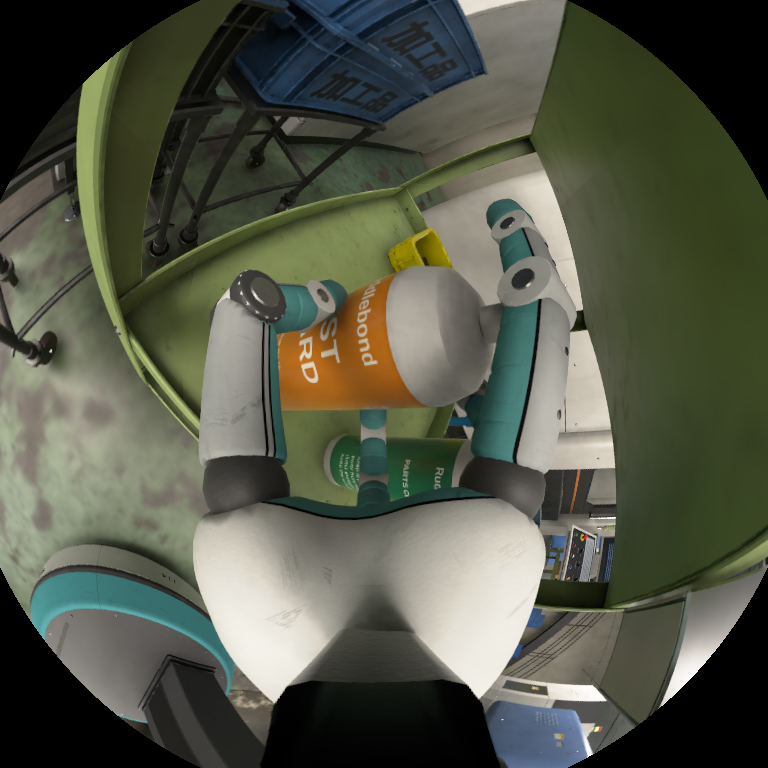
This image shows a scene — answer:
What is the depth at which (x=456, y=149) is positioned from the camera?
188.7cm

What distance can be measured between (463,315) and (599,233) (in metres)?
0.240

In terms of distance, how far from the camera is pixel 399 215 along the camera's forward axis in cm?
46.5

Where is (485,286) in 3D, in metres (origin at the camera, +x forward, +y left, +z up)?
(0.846, -0.373, 0.358)

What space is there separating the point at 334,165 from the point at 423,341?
62.90 inches

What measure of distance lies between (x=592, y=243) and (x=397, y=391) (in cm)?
31.6

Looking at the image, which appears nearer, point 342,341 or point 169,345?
point 342,341

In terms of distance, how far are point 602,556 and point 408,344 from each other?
2580mm

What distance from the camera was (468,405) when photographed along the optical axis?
5.28 inches

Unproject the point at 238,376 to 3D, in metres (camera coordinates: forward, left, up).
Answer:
(0.047, 0.030, 0.002)

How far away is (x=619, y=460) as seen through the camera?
20.4 centimetres

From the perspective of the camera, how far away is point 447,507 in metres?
0.034

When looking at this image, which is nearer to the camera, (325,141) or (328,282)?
(328,282)

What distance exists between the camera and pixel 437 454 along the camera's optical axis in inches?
7.83

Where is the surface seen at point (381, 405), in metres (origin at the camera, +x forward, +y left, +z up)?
(0.120, 0.001, -0.010)

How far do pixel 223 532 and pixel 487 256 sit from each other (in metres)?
0.947

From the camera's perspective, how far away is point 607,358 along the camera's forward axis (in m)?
0.266

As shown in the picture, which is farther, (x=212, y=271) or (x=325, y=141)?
(x=325, y=141)

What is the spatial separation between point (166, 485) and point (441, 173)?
1.007 meters

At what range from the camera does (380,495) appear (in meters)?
0.132

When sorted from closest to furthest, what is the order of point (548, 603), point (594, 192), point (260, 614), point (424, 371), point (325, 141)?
point (260, 614) < point (424, 371) < point (594, 192) < point (548, 603) < point (325, 141)

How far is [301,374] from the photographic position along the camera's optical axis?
0.430 ft

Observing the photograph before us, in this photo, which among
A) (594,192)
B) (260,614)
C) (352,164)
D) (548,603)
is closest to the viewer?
(260,614)
